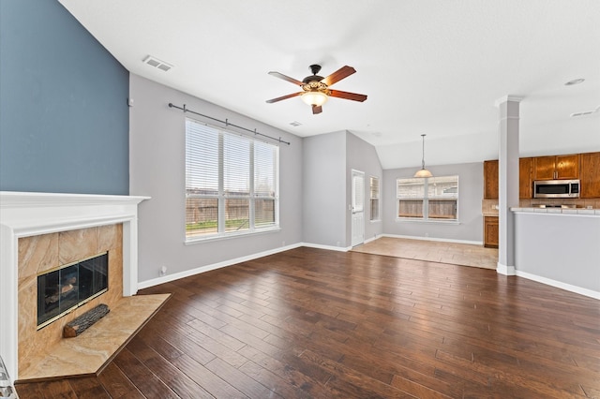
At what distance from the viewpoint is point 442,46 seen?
2.81 m

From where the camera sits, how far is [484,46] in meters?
2.80

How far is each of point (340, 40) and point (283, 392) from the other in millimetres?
3278

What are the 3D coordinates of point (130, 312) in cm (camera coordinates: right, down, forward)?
(-188, 126, 275)

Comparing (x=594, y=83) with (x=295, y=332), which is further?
(x=594, y=83)

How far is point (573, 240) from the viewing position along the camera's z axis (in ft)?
11.5

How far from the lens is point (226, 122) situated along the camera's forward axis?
4664mm

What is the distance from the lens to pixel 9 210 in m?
1.74

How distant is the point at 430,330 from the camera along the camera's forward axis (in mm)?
2426

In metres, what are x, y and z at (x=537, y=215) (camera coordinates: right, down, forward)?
(3.77, 0.26, 3.92)

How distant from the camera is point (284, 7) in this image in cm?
227

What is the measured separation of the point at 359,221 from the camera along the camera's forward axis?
695 cm

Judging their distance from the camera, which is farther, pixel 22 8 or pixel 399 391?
pixel 22 8

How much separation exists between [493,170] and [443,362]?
680 cm

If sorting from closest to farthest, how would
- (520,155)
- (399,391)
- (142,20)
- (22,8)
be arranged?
(399,391) → (22,8) → (142,20) → (520,155)

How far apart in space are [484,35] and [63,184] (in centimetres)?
450

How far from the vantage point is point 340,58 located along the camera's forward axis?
3.06m

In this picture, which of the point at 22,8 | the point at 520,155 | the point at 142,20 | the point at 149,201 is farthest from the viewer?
the point at 520,155

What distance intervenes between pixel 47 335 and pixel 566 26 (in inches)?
221

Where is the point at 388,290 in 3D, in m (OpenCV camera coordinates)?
(1.25, 1.29, 3.48)

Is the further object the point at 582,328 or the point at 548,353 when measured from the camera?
the point at 582,328

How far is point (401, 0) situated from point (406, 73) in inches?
53.9

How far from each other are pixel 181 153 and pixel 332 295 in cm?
318
